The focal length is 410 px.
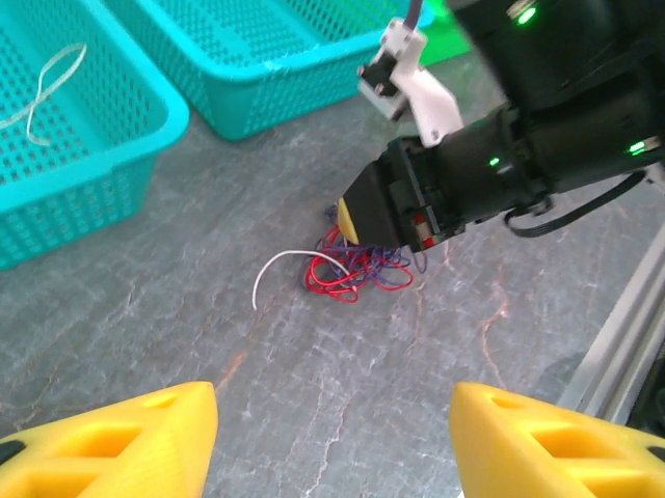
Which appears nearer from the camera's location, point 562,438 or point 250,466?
point 562,438

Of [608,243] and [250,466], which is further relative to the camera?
[608,243]

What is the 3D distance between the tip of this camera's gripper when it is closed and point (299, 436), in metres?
0.198

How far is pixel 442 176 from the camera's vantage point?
0.779ft

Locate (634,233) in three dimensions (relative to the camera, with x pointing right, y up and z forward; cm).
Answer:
(34.8, 1.8, 45.9)

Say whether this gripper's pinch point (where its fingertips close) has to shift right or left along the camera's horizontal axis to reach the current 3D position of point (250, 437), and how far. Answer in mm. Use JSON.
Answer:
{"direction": "left", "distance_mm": 51}

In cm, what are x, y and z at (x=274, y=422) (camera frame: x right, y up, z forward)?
(-3.5, -11.5, 27.1)

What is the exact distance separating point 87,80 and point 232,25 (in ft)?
0.725

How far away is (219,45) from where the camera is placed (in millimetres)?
464

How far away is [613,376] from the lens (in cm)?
35.2

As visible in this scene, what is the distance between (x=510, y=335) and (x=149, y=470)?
1.126ft

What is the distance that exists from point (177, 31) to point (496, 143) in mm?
238

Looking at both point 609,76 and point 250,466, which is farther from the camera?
point 250,466

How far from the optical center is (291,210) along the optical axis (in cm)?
36.6

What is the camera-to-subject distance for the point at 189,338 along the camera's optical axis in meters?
0.287

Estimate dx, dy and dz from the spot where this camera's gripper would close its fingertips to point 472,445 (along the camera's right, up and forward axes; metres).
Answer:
(0.028, -0.005, -0.012)

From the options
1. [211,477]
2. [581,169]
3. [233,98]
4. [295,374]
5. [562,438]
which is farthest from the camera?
[233,98]

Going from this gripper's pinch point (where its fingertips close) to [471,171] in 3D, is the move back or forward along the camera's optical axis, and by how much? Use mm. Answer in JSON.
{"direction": "forward", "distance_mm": 131}

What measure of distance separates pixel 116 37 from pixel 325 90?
0.194 metres

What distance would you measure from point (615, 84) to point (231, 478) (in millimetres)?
289

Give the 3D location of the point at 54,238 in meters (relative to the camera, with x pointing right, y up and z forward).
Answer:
(-0.188, 0.008, 0.279)

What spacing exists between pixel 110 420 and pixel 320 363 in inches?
9.26

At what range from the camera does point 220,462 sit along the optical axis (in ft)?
0.825

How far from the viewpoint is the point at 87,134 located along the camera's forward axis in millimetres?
353

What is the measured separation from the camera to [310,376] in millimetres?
292

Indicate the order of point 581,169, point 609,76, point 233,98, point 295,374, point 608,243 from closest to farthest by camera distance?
1. point 609,76
2. point 581,169
3. point 295,374
4. point 233,98
5. point 608,243

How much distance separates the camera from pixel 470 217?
0.243 metres
